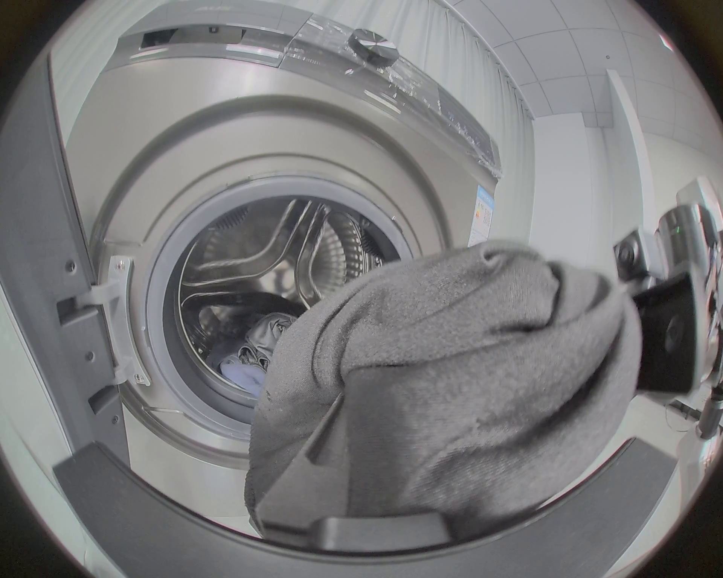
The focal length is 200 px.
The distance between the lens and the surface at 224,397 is 0.215 m.
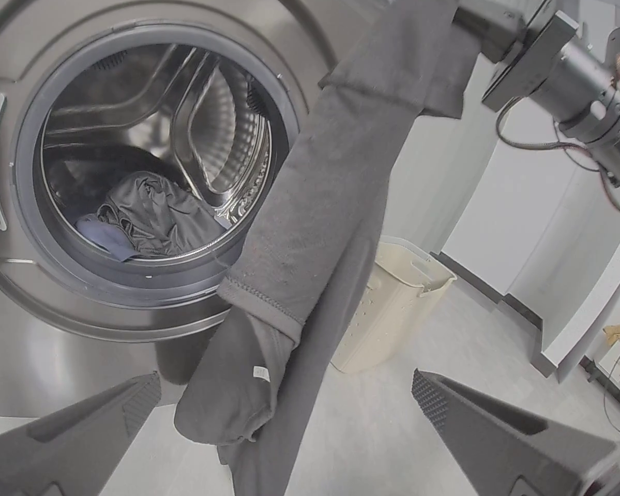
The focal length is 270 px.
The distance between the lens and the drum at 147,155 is 0.454 m.
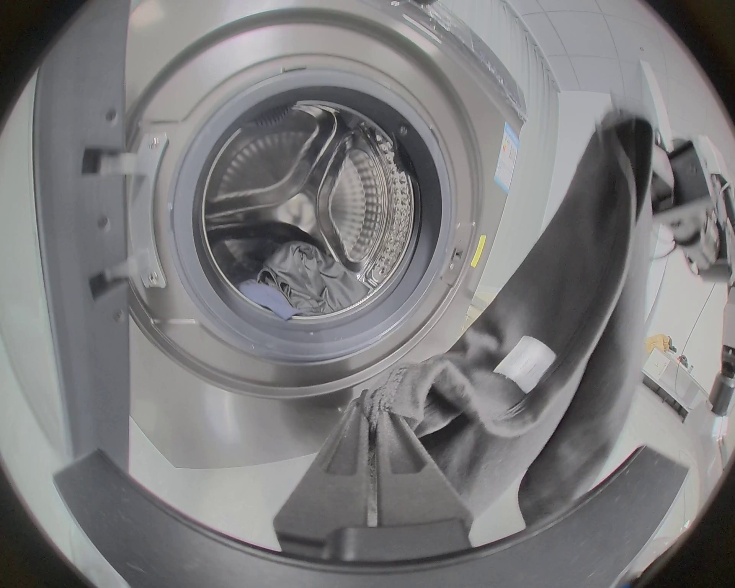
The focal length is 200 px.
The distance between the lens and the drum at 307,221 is 0.439 m.
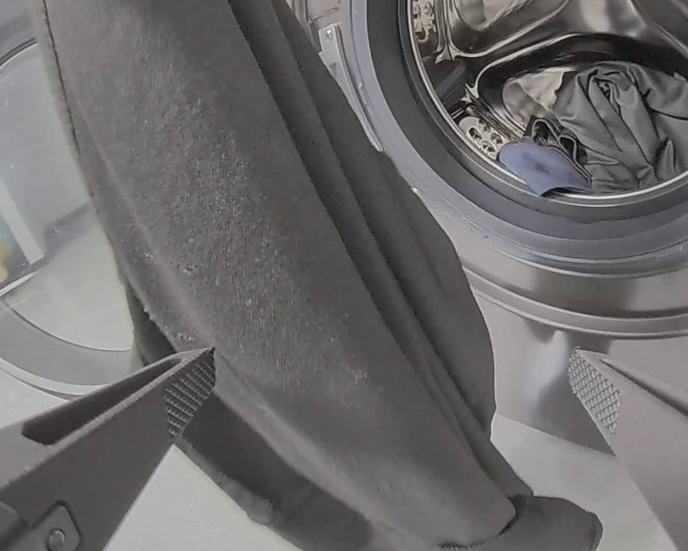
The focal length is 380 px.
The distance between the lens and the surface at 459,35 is 0.489 m.
